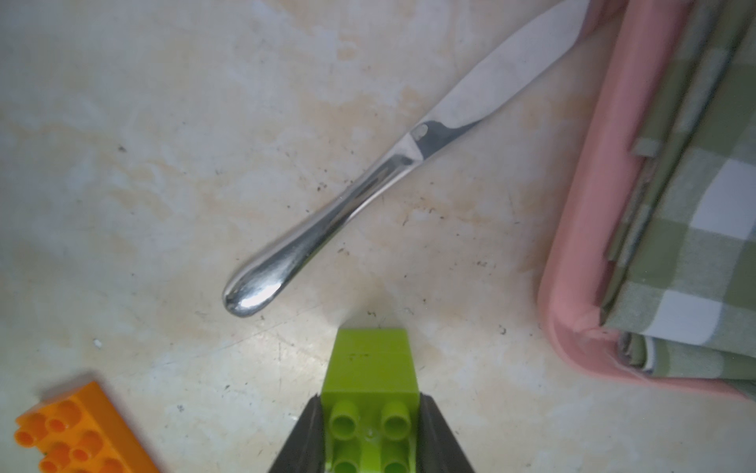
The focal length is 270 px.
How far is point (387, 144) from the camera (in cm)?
9.1
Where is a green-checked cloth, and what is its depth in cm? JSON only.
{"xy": [686, 299], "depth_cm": 8.9}
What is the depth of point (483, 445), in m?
0.124
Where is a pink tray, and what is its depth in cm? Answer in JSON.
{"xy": [584, 343], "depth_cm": 10.9}
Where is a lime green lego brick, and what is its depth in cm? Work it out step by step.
Location: (371, 393)
Edges: (321, 401), (419, 401)
Apparent size = 419 - 321 = 98 px
True size ~ 3.0 cm
Depth = focal length * true size / apparent size = 270 * 3.0 / 98 = 8.3 cm
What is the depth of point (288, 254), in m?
0.099
